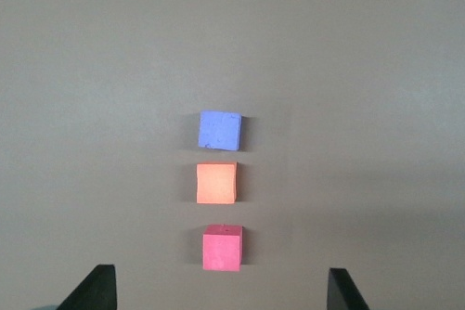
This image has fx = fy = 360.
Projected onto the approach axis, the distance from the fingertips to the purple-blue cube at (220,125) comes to 41cm.
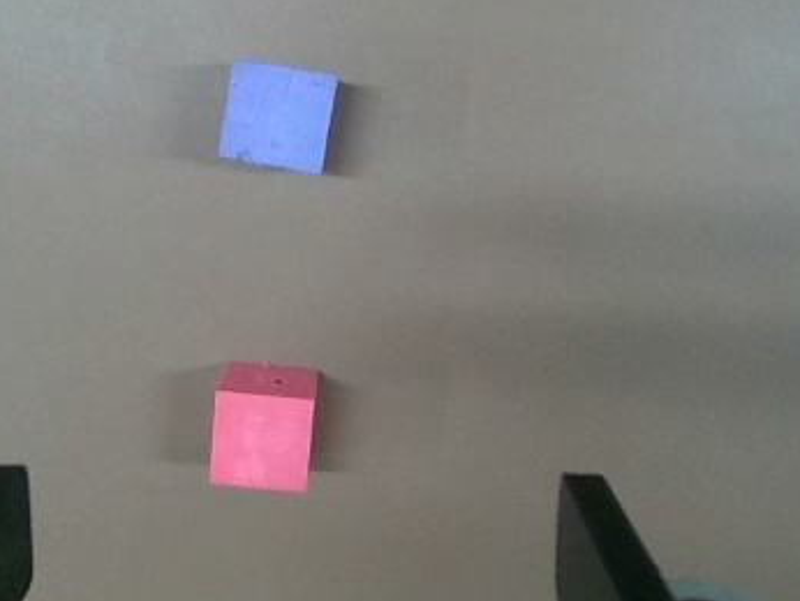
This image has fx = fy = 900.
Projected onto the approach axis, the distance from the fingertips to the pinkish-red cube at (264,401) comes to 37cm.
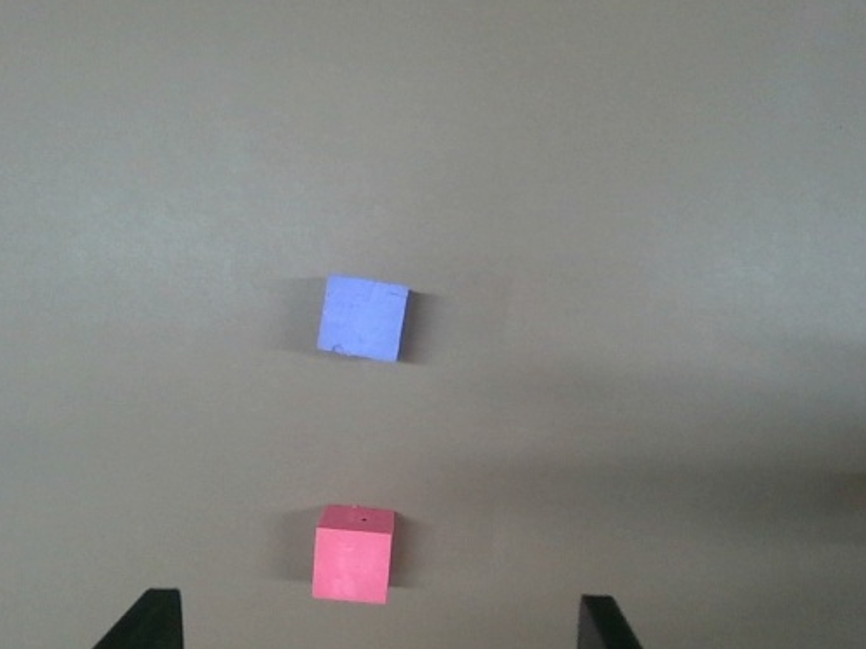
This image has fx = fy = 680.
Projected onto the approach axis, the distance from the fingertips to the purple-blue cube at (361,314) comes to 36cm.
